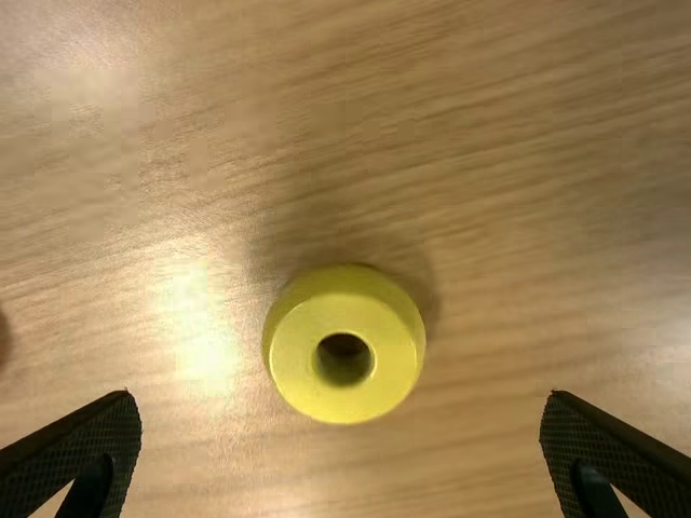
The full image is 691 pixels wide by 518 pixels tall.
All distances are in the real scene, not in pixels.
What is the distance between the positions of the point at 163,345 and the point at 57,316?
0.036 meters

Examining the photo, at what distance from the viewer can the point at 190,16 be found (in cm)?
10.8

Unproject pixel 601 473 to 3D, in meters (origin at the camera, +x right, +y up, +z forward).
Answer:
(0.046, -0.037, 0.072)

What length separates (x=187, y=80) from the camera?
0.113 meters

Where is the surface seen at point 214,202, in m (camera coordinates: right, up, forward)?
(-0.037, 0.017, 0.123)

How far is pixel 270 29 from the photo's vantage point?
10.8 cm

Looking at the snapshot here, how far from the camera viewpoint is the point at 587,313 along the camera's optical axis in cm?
13.0

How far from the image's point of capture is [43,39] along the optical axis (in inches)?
4.37

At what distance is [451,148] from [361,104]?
28mm

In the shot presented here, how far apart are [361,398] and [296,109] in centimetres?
8.3

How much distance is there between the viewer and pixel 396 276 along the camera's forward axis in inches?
5.05

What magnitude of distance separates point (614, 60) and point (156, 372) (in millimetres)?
166

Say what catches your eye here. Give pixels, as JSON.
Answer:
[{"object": "yellow ring", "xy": [343, 398]}]

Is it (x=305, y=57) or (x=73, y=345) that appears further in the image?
(x=73, y=345)

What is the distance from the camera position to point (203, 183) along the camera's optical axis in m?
0.122

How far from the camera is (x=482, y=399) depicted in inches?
5.55

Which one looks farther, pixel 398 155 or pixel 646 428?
pixel 646 428

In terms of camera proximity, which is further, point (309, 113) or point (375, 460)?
point (375, 460)
